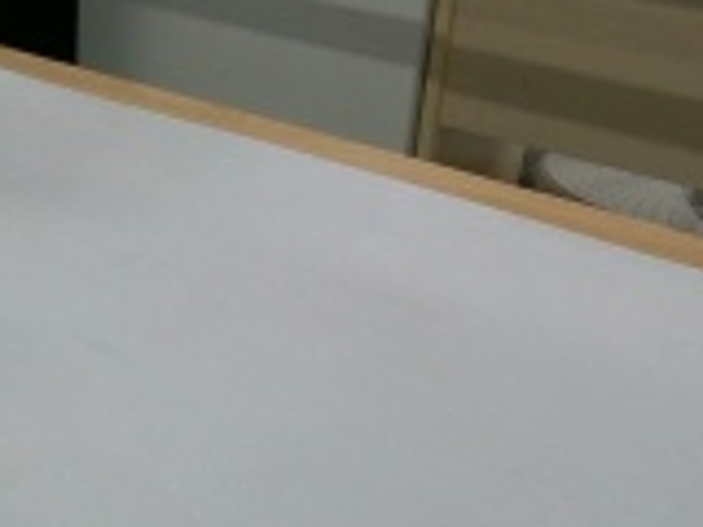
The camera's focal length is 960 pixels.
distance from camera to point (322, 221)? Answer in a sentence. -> As far as I can tell, point (322, 221) is 17.1 inches from the camera.
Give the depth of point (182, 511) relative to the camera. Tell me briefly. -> Point (182, 511) has a depth from the camera of 9.7 inches.
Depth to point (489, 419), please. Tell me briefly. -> Point (489, 419) appears at a camera distance of 12.0 inches.
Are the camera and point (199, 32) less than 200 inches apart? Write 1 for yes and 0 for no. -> 1
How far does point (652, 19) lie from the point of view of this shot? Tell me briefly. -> From the lens, point (652, 19) is about 55.3 inches away.
